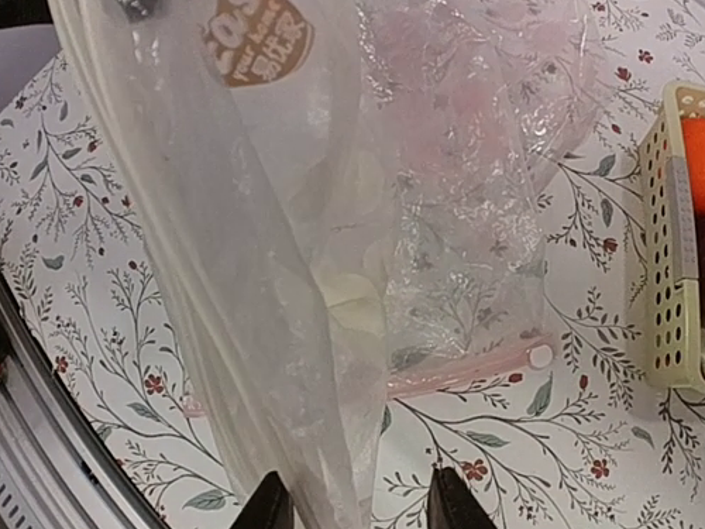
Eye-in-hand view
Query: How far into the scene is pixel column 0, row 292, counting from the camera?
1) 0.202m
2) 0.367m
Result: 2) 0.367m
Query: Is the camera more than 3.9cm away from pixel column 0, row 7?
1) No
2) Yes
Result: 2) Yes
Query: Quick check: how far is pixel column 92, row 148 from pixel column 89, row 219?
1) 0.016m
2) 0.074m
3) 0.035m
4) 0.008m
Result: 2) 0.074m
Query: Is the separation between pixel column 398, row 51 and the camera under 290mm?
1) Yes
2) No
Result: 2) No
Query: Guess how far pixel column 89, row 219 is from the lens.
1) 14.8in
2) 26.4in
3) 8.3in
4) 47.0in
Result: 1) 14.8in
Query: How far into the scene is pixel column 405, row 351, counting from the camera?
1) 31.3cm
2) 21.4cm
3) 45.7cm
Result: 1) 31.3cm
